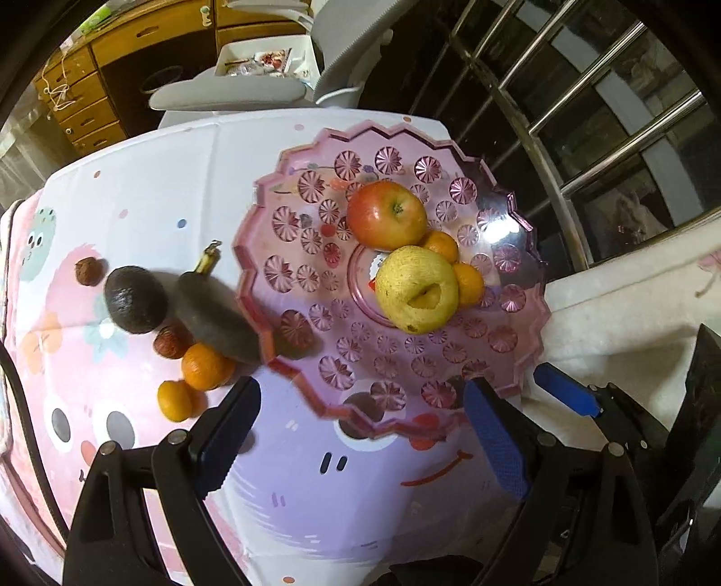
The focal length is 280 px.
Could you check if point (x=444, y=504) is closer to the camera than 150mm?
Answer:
Nope
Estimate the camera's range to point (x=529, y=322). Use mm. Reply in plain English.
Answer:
It's 227mm away.
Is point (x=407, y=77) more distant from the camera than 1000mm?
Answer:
Nope
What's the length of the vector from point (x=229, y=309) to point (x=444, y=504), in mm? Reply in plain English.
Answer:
About 286mm apart.
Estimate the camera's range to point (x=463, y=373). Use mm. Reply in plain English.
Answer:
Approximately 222mm.
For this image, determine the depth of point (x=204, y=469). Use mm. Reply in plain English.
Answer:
Estimated at 64mm.
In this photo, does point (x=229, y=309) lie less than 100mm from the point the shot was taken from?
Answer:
Nope
